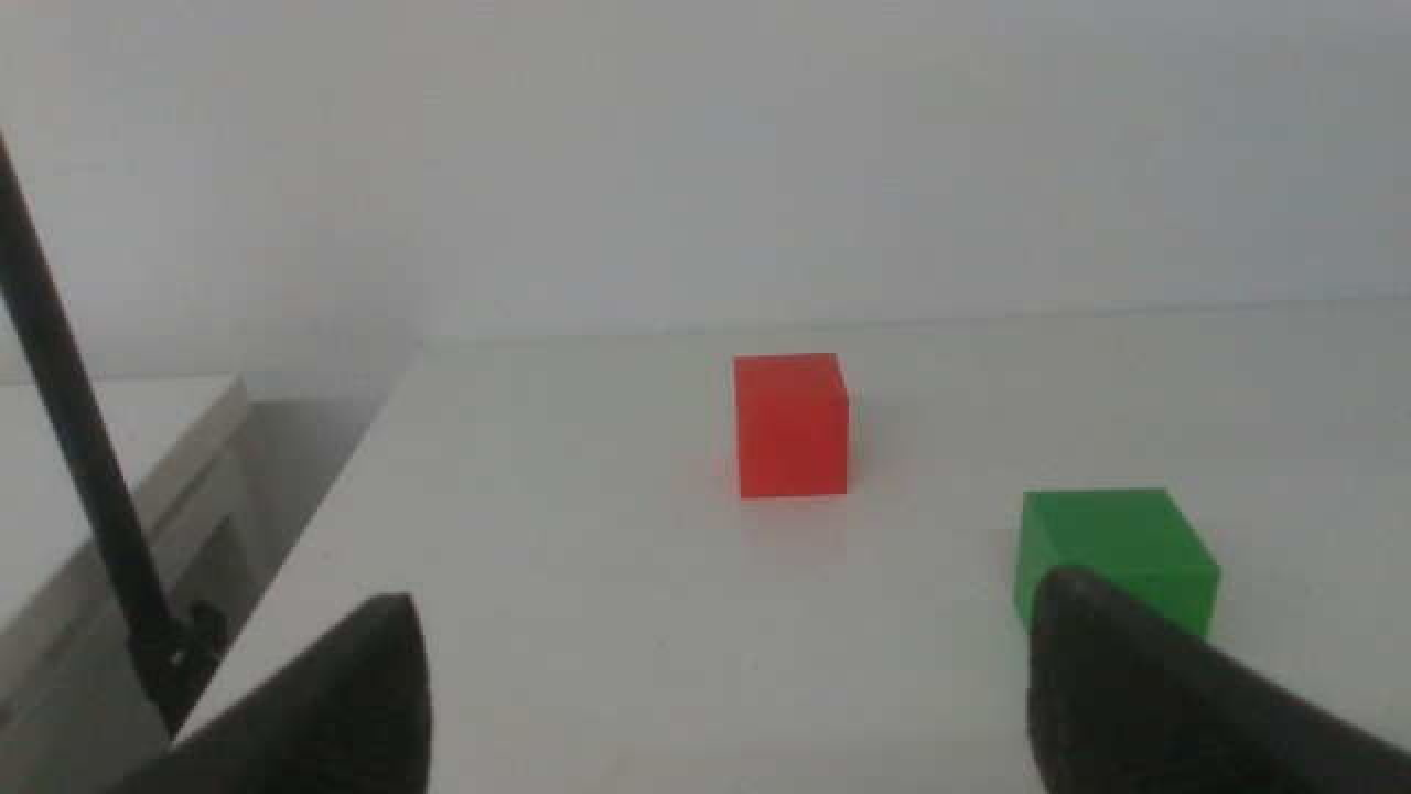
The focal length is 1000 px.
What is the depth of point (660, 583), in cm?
42.2
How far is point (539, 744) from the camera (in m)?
0.345
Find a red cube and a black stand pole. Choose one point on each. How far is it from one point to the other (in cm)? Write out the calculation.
Red cube: pixel (792, 424), depth: about 46.1 cm
Black stand pole: pixel (89, 475), depth: about 41.1 cm
Offset in the image plane: about 29.3 cm
Depth offset = 46.1 - 41.1 = 5.0 cm
Distance = sqrt(offset in the image plane^2 + depth offset^2) = sqrt(29.3^2 + 5.0^2) = 29.7 cm
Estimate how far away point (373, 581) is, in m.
0.438
